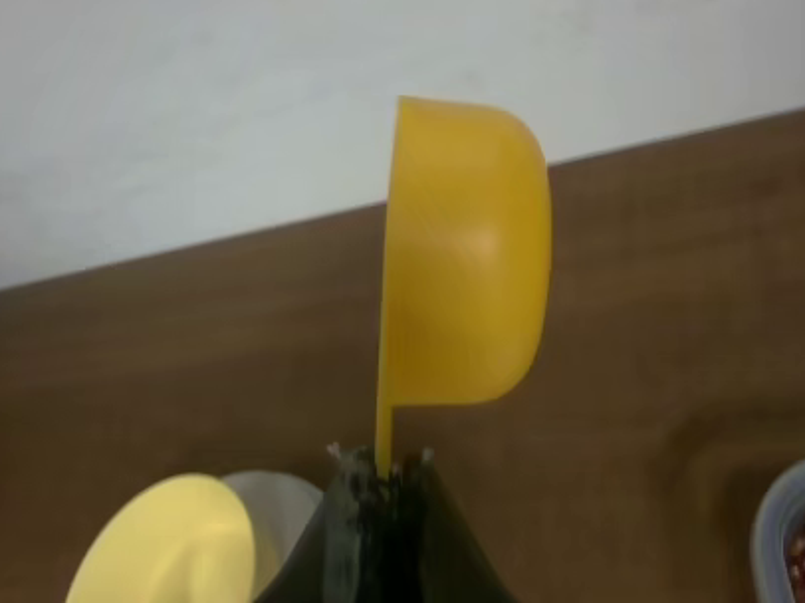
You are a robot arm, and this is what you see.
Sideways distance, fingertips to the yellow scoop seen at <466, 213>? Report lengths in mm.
10 mm right.
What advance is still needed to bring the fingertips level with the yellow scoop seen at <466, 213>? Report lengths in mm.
17 mm.
